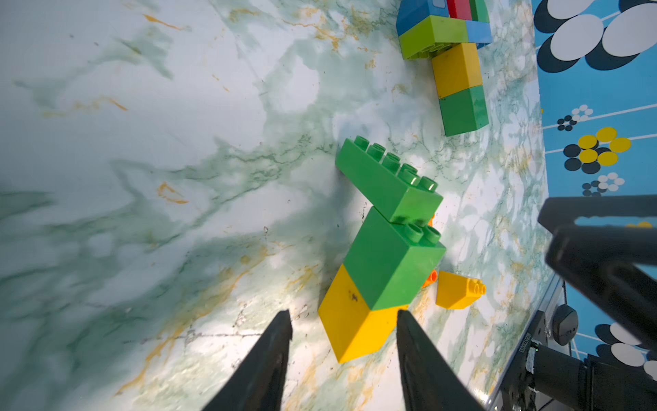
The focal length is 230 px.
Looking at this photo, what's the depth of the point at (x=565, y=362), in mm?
339 millimeters
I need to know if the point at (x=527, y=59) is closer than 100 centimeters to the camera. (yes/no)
Yes
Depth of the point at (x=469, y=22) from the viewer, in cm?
21.9 centimeters
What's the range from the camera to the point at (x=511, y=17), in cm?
38.8 centimeters
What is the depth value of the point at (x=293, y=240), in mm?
139 millimeters
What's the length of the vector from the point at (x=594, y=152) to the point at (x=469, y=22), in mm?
496 millimeters
